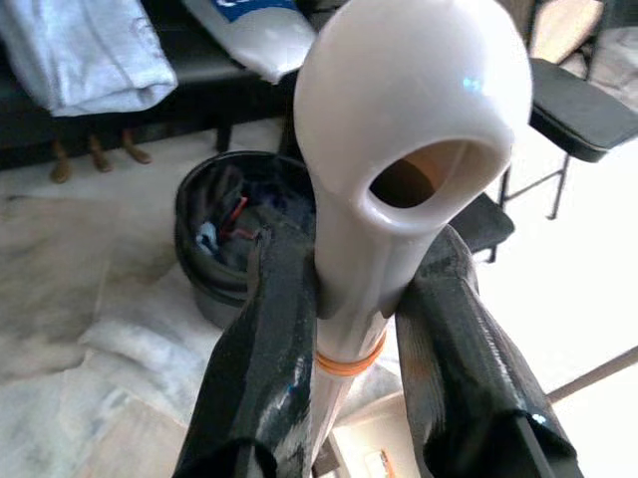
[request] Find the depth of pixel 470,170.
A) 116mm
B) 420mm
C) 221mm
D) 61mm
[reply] D
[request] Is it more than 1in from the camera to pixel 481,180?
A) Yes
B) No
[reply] A
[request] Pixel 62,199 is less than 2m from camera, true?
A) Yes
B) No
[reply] A
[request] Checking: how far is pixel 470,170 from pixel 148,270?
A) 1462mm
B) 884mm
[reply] B
